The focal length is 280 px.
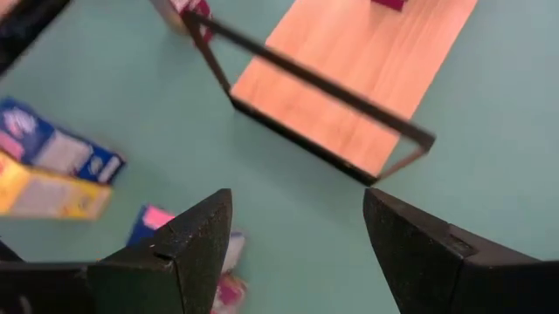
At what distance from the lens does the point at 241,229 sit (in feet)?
1.124

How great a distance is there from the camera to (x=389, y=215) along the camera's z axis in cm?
8.6

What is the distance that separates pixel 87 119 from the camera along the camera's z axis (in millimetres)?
400

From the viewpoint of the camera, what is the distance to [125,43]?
424 mm

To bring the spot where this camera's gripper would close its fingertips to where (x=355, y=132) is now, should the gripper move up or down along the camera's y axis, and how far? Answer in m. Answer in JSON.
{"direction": "up", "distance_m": 0.047}

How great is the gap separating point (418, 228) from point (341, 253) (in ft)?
0.887

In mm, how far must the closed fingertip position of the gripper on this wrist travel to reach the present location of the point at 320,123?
222

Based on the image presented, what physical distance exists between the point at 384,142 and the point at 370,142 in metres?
0.015

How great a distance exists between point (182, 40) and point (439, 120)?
1.222 ft

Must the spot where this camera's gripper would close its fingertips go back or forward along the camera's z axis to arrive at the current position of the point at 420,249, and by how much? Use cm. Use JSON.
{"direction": "back", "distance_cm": 3.7}

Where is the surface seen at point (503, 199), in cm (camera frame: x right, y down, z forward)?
(25.8, 4.8, 32.3)

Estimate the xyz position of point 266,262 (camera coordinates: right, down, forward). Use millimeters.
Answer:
(-15, 123, 330)

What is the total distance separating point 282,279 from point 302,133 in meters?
0.169

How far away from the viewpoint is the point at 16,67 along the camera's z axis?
431mm

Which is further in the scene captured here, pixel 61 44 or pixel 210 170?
pixel 61 44

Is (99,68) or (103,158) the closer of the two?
(103,158)

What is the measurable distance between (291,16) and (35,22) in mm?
402

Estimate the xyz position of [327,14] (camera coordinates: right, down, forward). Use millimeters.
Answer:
(60, -180, 353)

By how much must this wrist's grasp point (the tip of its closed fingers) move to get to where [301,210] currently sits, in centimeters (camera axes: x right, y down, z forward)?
(1.6, 4.5, 23.2)

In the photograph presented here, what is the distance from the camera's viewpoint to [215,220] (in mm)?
82

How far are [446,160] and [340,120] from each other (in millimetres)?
142

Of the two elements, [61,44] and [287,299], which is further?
[61,44]

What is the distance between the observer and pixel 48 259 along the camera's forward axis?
0.356 meters

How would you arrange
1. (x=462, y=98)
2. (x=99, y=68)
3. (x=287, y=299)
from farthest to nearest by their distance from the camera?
(x=99, y=68)
(x=462, y=98)
(x=287, y=299)

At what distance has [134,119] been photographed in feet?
1.289

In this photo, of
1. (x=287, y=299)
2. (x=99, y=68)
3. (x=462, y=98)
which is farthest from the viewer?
(x=99, y=68)

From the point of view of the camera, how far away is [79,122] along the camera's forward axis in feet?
1.311
